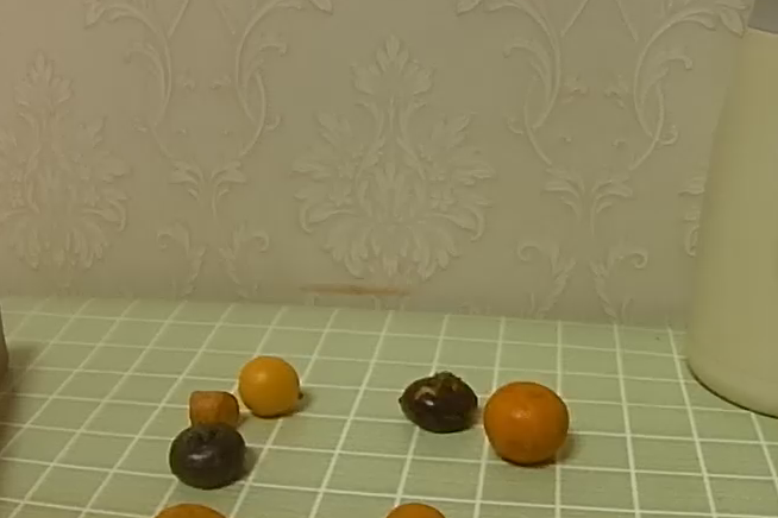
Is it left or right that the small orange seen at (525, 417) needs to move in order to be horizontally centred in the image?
left

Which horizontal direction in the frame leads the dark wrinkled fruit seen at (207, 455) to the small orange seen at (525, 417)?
right

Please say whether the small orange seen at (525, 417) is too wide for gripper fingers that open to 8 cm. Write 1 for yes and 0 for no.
0

